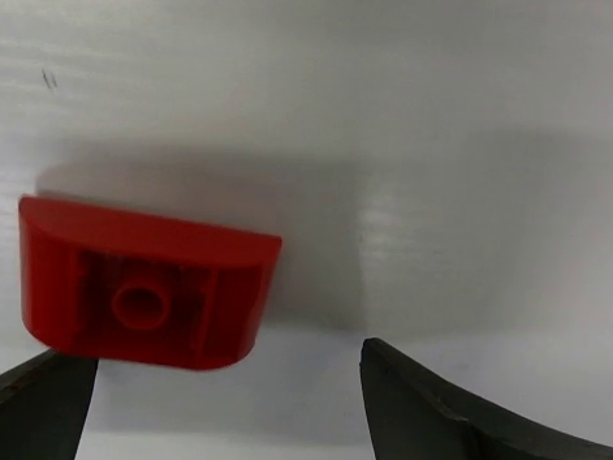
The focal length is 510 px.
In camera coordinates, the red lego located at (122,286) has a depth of 11.3 cm.
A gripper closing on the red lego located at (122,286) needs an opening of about 3.5 cm.
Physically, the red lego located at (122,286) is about 5.5 cm in length.
